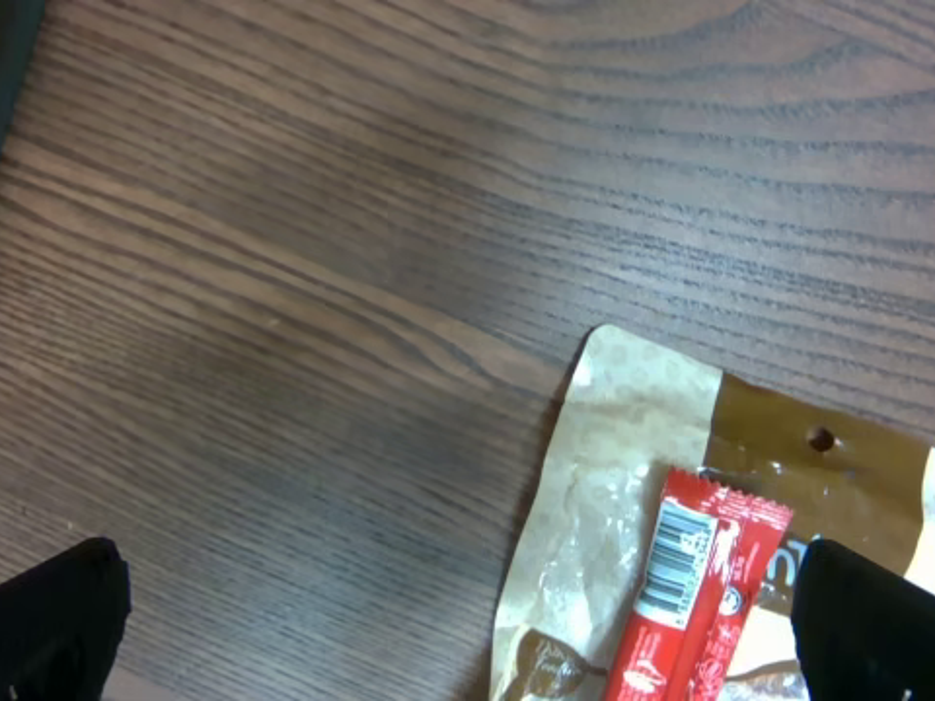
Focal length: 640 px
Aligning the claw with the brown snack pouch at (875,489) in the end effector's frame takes 5 inches right and 2 inches down.
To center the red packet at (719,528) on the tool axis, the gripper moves 3 inches right and 2 inches down.
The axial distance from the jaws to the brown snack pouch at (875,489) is 3 inches.
